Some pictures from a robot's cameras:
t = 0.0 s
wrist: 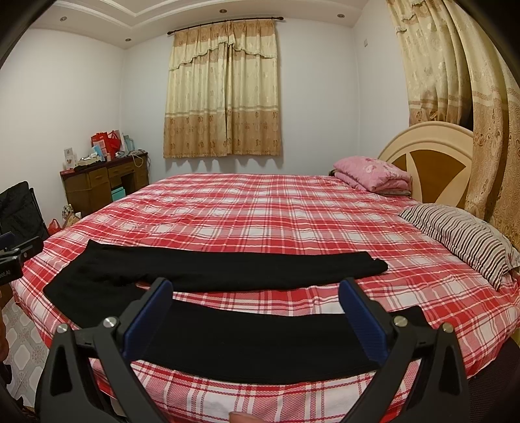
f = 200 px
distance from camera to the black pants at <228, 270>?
0.43 m

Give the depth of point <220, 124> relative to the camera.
2.16 m

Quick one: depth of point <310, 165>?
2.32 m

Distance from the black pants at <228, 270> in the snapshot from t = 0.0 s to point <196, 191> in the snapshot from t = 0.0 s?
0.77 m

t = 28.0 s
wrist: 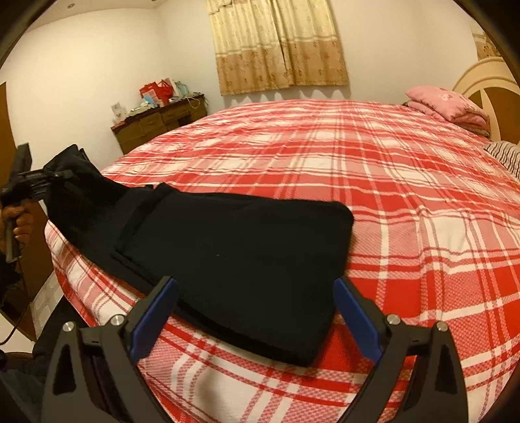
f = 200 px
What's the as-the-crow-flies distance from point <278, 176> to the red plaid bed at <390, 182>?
0.17 m

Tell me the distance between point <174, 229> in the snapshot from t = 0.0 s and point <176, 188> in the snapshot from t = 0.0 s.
0.64 m

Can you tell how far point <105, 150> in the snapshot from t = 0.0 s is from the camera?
1.91 m

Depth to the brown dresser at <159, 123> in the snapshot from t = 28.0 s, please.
1.81 m

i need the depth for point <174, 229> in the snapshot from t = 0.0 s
0.64 m

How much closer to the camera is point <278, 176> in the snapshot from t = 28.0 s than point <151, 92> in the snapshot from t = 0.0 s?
1.82 m

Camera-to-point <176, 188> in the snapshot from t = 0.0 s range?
1.19 m

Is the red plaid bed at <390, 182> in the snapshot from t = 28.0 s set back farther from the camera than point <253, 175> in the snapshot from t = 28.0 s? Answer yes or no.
no

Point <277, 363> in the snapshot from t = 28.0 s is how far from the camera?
0.11 m

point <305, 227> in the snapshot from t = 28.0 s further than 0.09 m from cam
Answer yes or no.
yes

